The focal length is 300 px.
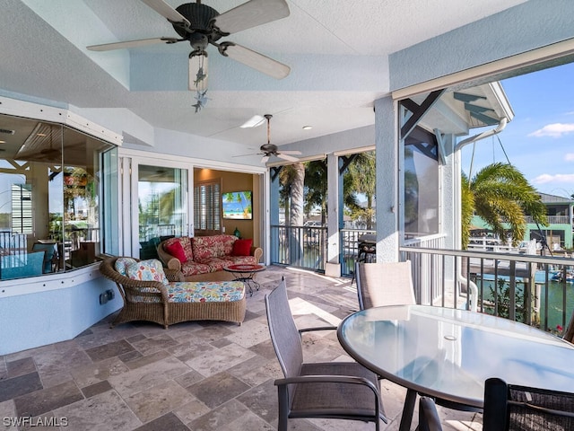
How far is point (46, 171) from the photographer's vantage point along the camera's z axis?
3750 mm

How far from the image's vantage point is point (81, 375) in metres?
2.44

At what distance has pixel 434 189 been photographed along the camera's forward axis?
16.5 ft

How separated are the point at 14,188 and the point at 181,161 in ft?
8.07

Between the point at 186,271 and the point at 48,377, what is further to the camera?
the point at 186,271

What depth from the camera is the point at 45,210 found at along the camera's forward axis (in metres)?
3.68

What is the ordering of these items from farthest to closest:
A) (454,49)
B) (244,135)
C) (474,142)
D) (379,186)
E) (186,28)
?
(244,135) → (474,142) → (379,186) → (454,49) → (186,28)

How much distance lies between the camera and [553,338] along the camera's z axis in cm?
154

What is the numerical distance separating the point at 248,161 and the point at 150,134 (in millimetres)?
2395

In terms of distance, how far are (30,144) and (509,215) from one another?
6755 millimetres

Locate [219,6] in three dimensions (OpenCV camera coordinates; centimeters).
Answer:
(-55, -170, 245)

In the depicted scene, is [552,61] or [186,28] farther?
[552,61]

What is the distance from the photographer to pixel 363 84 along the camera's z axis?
131 inches

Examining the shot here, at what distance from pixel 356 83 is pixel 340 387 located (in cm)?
298

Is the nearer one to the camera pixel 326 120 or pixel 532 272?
pixel 532 272

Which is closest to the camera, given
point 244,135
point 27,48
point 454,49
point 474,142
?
point 27,48

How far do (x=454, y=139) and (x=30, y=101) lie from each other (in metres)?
5.72

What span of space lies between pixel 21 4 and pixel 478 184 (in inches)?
253

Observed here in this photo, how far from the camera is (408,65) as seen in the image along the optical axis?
3.18 m

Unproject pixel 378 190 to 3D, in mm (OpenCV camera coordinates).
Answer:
(1065, -288, 3518)

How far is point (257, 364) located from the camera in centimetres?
263

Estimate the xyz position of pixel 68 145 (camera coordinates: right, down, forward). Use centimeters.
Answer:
(-257, -82, 354)

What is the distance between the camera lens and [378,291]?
7.77 feet
